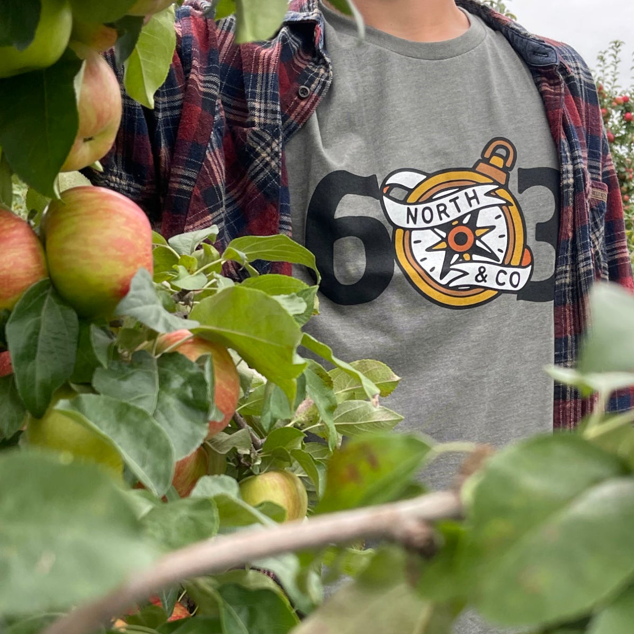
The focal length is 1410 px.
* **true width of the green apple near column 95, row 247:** 7 cm.
